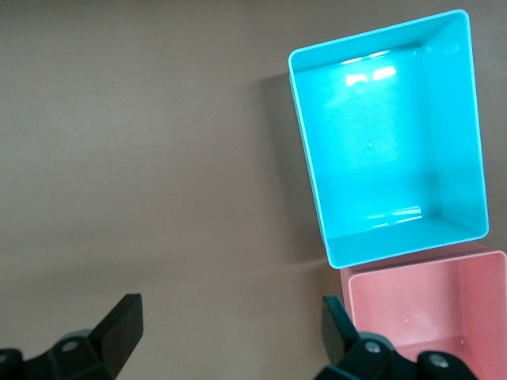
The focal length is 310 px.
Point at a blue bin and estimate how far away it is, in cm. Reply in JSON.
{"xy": [386, 99], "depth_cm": 51.0}
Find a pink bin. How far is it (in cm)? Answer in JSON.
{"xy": [437, 300], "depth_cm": 57.4}
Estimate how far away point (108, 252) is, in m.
0.563
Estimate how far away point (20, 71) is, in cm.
50.5
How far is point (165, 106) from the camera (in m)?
0.514
